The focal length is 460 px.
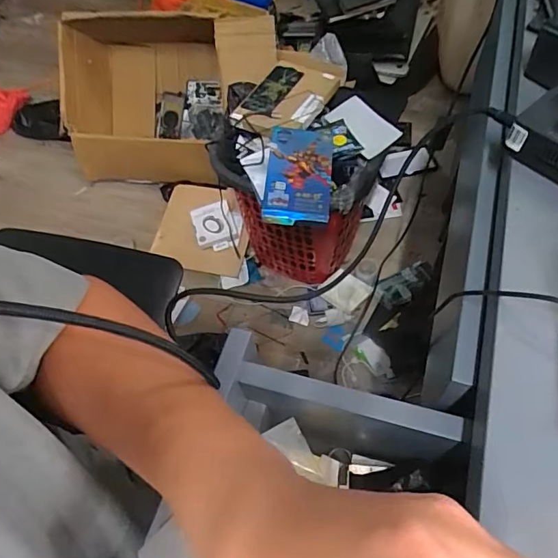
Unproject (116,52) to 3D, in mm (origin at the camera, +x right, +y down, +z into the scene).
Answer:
(-480, -672, 1431)

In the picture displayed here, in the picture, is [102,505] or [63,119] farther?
[63,119]

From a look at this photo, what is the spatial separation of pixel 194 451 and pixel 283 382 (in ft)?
0.444

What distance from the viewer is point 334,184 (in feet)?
2.829

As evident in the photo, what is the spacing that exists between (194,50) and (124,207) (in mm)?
512

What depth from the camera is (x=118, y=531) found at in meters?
0.307

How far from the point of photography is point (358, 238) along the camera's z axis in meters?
1.284

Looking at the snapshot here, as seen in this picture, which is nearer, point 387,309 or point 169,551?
point 169,551

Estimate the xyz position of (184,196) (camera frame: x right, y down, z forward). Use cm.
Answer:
(-26.3, -22.9, 132.8)

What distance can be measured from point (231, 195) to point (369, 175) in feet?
1.646

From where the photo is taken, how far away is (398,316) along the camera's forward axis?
1.069m

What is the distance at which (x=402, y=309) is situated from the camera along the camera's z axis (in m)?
1.075

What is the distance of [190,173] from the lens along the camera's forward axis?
1327 mm

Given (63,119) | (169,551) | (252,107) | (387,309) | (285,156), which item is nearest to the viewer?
(169,551)

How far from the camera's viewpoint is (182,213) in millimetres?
1317

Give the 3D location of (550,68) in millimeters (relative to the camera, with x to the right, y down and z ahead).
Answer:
(250, -192, 422)

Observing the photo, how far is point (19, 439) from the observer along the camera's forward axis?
0.816 feet

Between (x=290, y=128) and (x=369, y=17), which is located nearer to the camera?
(x=290, y=128)

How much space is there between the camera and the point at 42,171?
1.488 meters

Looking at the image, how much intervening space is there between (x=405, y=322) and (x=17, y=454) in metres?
0.913

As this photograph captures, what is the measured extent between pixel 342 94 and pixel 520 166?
67.6cm

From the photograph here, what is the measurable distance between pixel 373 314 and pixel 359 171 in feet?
1.204

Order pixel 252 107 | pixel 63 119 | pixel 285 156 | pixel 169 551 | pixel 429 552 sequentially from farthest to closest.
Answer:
pixel 63 119
pixel 252 107
pixel 285 156
pixel 169 551
pixel 429 552
